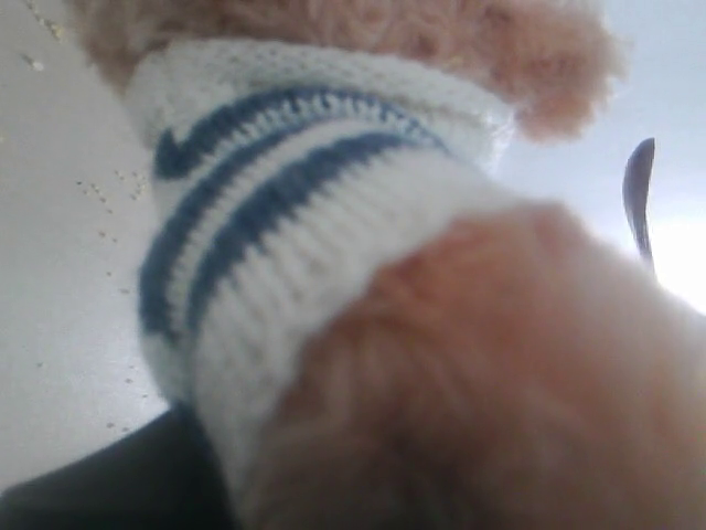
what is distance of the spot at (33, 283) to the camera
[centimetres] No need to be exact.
about 17 centimetres
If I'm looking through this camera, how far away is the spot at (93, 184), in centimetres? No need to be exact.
about 19 centimetres
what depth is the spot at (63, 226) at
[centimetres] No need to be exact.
about 17 centimetres
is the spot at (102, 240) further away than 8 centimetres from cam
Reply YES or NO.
YES
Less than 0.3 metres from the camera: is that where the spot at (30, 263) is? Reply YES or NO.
YES
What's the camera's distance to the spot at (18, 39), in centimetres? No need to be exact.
about 16 centimetres
